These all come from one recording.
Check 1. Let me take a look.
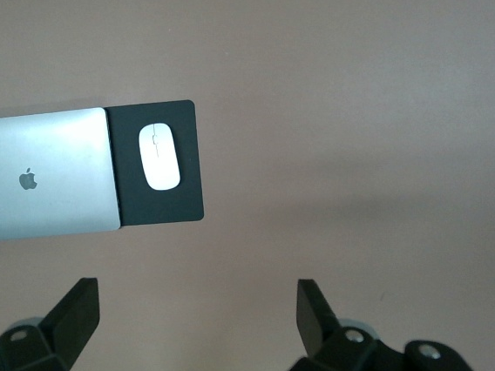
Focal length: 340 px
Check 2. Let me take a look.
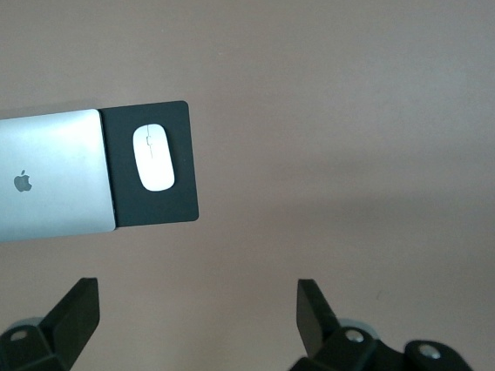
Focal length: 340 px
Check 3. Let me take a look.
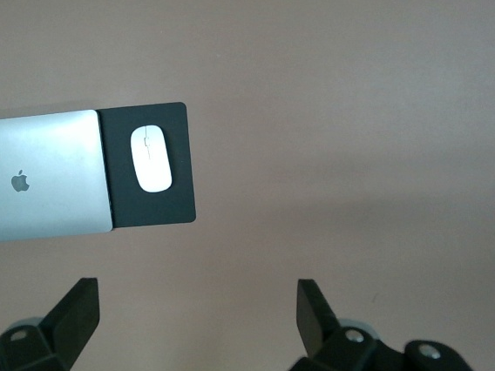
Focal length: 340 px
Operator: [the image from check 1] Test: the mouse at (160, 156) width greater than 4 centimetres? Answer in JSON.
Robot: {"value": true}
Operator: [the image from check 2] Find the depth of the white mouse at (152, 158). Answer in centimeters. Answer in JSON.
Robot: {"value_cm": 56.8}
